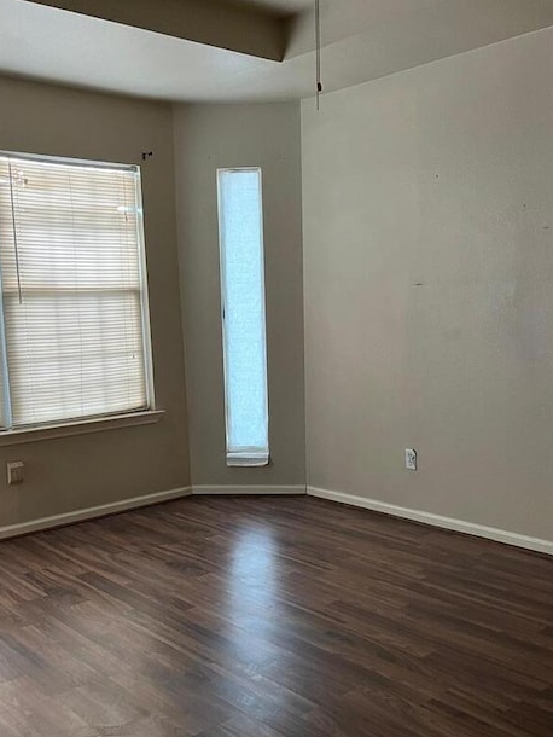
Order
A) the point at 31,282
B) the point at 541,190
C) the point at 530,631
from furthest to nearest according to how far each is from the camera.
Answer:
the point at 31,282
the point at 541,190
the point at 530,631

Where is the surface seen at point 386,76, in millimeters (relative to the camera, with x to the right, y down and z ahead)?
(636, -1675, 4312)

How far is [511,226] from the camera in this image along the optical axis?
3.82m

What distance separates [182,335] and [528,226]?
7.85 feet

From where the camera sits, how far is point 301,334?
495 cm

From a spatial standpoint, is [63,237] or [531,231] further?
[63,237]

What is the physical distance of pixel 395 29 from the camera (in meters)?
3.58

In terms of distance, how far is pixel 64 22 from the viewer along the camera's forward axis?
339 centimetres

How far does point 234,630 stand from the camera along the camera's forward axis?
117 inches

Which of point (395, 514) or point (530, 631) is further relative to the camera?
point (395, 514)

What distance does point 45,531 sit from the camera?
14.5ft

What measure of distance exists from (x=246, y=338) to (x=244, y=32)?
1919mm

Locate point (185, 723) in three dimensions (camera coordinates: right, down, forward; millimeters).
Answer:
(-296, 1150, 2312)

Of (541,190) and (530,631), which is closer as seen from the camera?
(530,631)

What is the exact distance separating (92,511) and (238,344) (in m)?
1.47

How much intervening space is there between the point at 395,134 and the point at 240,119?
1.11m

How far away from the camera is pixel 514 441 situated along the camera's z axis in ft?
12.7

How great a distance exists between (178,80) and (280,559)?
2.79m

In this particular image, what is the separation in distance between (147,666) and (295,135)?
345cm

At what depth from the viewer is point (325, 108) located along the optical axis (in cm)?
468

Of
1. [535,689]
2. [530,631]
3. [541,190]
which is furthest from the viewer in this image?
[541,190]

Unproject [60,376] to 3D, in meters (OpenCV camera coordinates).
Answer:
(-1.33, 0.05, 4.53)

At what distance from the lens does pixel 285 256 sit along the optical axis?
4.90 meters
